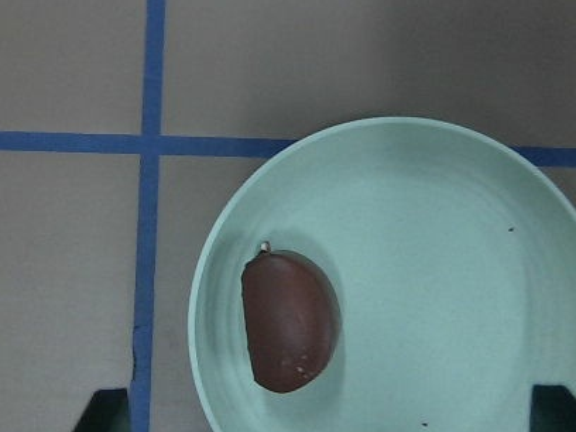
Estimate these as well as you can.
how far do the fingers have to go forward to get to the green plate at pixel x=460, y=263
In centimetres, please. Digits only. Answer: 16.8
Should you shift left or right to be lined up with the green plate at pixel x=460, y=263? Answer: right
